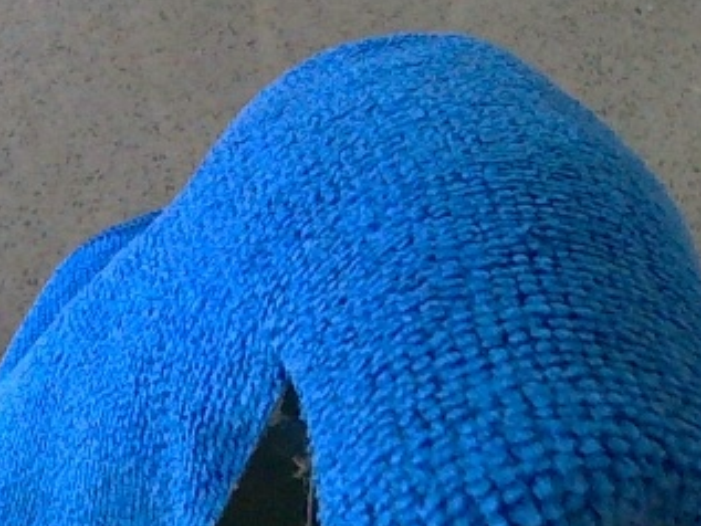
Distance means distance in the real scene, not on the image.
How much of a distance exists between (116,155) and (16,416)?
283 millimetres

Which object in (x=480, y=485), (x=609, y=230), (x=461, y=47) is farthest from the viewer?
(x=461, y=47)

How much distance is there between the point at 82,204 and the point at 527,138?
0.319m

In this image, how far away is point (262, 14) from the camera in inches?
17.92

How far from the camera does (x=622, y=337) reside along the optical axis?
7.9 cm

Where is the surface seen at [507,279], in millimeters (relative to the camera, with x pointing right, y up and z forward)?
(14, -1, 81)

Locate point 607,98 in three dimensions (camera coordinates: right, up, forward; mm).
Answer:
(117, 76, 418)

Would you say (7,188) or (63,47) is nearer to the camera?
(7,188)

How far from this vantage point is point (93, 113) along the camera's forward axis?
1.369 ft

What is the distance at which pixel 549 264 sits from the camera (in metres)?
0.083

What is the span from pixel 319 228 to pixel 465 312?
0.073 ft

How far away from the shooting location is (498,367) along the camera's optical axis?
0.074 m

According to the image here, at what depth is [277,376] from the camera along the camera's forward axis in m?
0.090

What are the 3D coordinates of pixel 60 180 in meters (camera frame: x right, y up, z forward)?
(-0.134, 0.038, 0.394)

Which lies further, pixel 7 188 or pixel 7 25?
pixel 7 25

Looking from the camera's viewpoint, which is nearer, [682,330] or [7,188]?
[682,330]

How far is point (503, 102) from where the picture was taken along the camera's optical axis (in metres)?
0.106

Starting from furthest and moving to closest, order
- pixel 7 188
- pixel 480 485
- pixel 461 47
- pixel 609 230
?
1. pixel 7 188
2. pixel 461 47
3. pixel 609 230
4. pixel 480 485

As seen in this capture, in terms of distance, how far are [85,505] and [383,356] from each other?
0.064 m

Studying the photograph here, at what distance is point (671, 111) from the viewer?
412 mm

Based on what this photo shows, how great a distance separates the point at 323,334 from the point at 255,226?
0.075 feet

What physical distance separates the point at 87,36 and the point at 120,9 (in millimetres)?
25

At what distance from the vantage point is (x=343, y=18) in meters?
0.452
